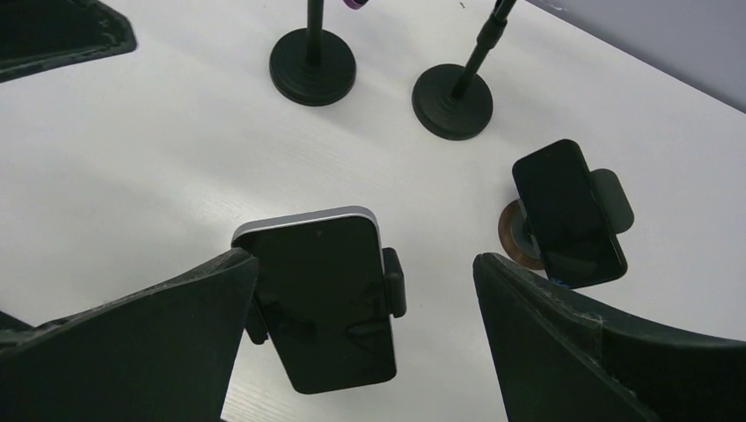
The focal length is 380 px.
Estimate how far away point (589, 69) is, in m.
0.581
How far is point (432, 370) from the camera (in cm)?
41.9
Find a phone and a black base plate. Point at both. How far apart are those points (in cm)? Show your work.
Phone: pixel (319, 292), depth ≈ 20.2 cm
Black base plate: pixel (314, 85), depth ≈ 47.9 cm
Offset across the image ≈ 20.5 cm
Depth offset = 47.9 − 20.2 = 27.7 cm
Straight-line distance = √(offset across the image² + depth offset²) = √(20.5² + 27.7²) = 34.5 cm
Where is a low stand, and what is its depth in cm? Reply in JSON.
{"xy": [516, 241], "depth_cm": 46.6}
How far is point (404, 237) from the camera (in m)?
0.456
